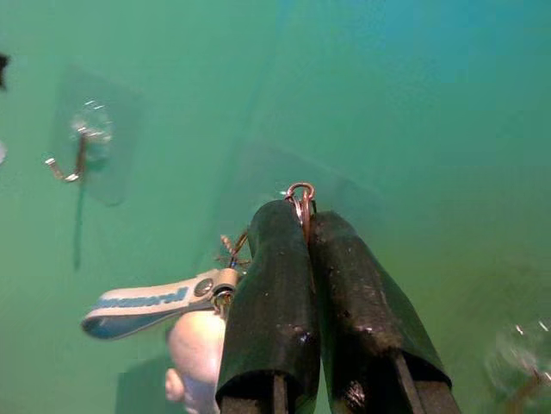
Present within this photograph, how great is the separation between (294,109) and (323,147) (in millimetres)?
17

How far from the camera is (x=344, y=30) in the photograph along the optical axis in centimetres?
11.3

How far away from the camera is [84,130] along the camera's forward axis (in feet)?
0.56

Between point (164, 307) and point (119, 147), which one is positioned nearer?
point (164, 307)

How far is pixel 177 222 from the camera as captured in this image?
15.3cm

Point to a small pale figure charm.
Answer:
(195, 345)

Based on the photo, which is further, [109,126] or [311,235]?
[109,126]

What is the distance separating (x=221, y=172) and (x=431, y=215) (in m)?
0.08

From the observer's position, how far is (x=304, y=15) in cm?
11.8

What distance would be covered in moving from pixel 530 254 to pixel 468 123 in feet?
0.15

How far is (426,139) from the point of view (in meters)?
0.11

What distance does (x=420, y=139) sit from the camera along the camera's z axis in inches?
4.31

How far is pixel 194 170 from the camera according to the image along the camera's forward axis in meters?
0.15

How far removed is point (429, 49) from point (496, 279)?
0.07m

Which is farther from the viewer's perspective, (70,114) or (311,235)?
(70,114)

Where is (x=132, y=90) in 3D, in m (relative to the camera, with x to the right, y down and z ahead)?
(-0.063, -0.050, 0.154)

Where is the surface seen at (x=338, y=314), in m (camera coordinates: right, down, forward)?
(0.011, 0.020, 0.062)

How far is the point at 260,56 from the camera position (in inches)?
4.98
